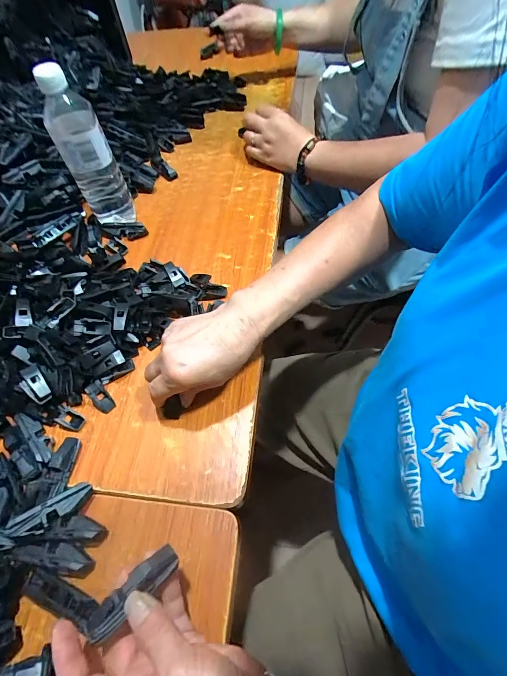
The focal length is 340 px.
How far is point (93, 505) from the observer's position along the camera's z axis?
0.345 metres

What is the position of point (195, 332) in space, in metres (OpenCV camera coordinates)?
(-0.056, -0.005, 0.334)

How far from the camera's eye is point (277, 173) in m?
0.608

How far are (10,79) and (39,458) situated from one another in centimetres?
97.8

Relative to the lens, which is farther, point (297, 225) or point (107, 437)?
point (297, 225)

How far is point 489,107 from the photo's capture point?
0.794ft

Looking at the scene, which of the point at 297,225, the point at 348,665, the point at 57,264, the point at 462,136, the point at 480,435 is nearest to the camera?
the point at 480,435

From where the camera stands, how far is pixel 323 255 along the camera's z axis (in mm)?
354

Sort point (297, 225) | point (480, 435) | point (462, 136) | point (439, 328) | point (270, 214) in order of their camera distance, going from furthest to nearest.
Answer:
point (297, 225), point (270, 214), point (462, 136), point (439, 328), point (480, 435)

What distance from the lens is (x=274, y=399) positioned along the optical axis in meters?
0.514

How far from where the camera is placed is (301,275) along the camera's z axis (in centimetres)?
34.9

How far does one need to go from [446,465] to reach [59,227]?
23.25 inches

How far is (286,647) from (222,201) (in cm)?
61.1

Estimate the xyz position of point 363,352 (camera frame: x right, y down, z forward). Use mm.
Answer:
(165, 22, 516)

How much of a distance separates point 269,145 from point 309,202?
0.231m

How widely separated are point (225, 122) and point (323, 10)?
0.369 meters

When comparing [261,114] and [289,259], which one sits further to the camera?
[261,114]

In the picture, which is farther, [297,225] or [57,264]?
[297,225]

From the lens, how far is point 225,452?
36.6 cm

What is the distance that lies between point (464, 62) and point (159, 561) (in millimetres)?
565

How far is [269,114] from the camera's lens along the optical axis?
0.588 meters

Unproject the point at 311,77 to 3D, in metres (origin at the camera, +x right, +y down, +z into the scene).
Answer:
(0.391, -1.769, 2.339)

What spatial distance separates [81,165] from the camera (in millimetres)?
475
